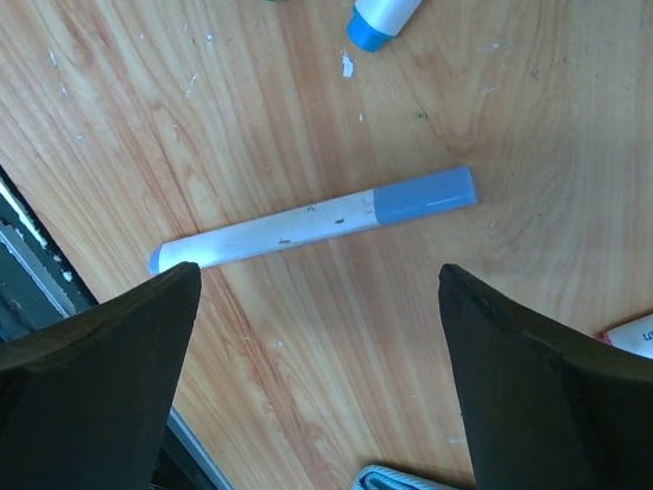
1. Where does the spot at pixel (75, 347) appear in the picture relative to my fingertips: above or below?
below
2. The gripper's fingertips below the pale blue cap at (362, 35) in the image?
yes
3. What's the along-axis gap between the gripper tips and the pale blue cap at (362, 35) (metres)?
0.027
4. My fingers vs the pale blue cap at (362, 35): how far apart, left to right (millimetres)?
right 13
